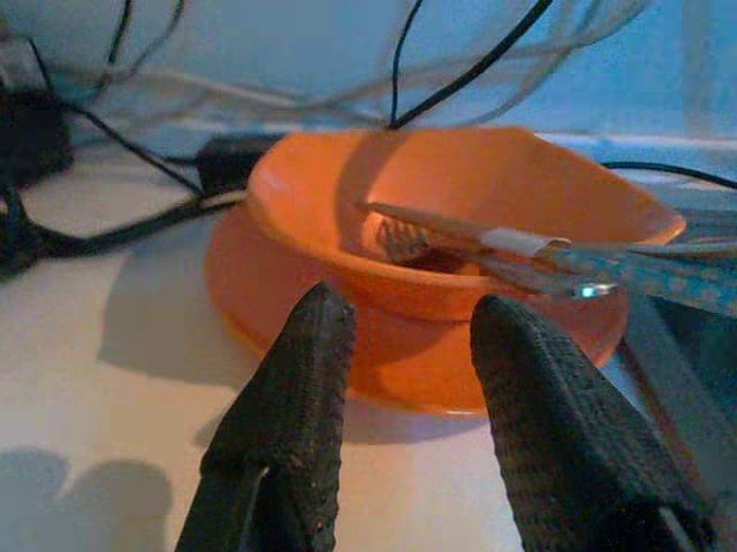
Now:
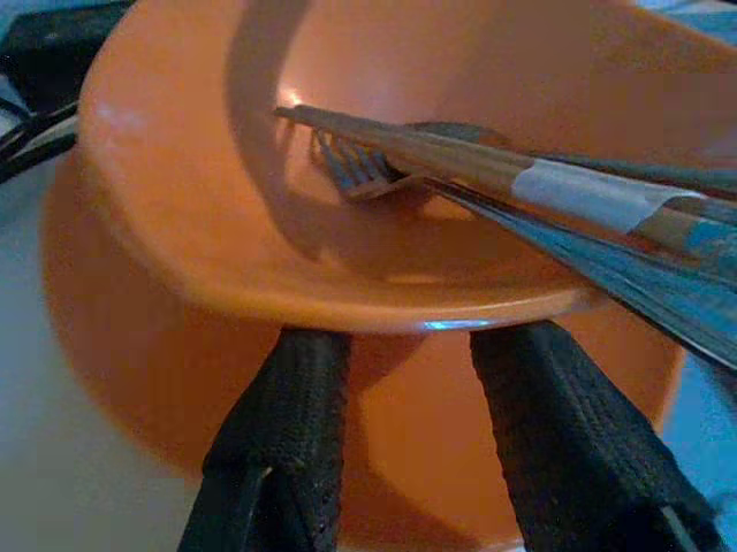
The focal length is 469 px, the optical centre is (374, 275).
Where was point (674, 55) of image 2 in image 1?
[617, 179]
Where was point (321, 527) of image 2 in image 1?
on the gripper
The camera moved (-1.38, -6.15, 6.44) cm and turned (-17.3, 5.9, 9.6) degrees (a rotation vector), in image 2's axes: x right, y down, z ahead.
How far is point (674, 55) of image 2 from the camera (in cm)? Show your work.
Match in image 1: (617, 179)
Lens distortion: small
Corrected for the turn = (617, 179) rotated by (17.3, -5.9, -9.6) degrees = (552, -15)
Shift in x = 552 - 674 = -122 px
Pixels from centre = 552 - 374 = 178 px
Depth = (focal length · move right - pixels from centre · move ahead) / shift = (469 · (-1.38) - 178 · 6.44) / (-122) = (-647.22 - 1146.32) / (-122) = -1793.54 / (-122) = 14.7 cm
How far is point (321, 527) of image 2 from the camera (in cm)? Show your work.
Match in image 1: it moves with the camera, so can't triangulate
Estimated depth ≈ 6.4 cm
